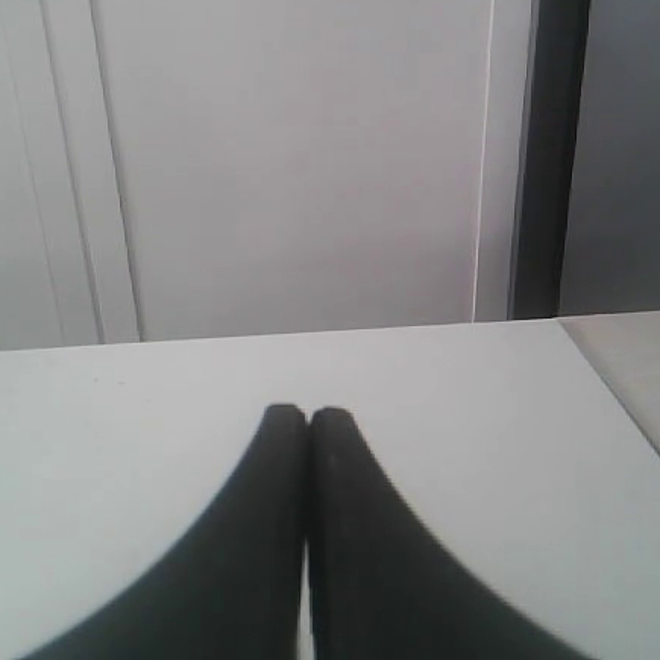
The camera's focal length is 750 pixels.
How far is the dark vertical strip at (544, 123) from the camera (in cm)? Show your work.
Actual size ≈ 6.3 cm
Endpoints: (528, 122), (575, 127)
Size in pixels = √((575 − 528)² + (127 − 122)²) = 47 px
Distance = focal length × actual size ÷ size in pixels = 750 × 6.3 ÷ 47 = 100.5 cm
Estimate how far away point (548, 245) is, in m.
1.078
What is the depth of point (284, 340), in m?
0.718
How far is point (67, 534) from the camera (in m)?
0.498
